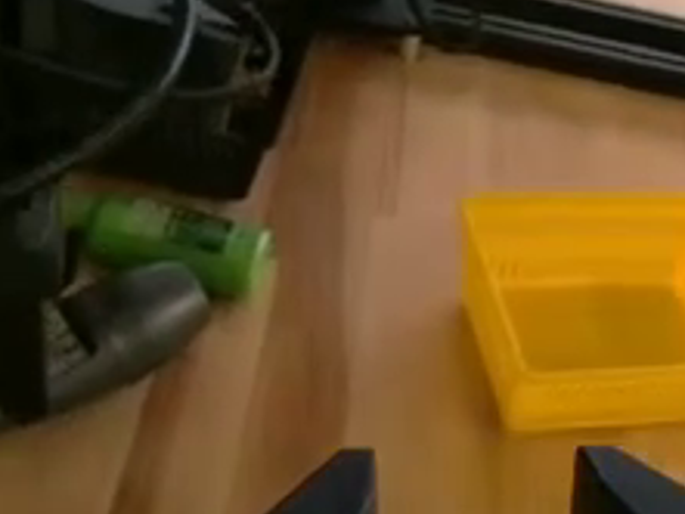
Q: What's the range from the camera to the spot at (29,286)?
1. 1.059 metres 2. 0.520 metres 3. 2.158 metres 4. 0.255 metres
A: 4
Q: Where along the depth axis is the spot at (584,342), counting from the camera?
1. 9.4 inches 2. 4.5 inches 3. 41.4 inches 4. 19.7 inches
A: 4
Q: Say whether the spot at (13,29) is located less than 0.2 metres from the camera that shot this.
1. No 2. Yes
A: 1
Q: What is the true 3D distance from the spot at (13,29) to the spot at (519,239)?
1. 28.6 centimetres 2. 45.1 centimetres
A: 1
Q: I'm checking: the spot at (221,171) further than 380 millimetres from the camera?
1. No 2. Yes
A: 2
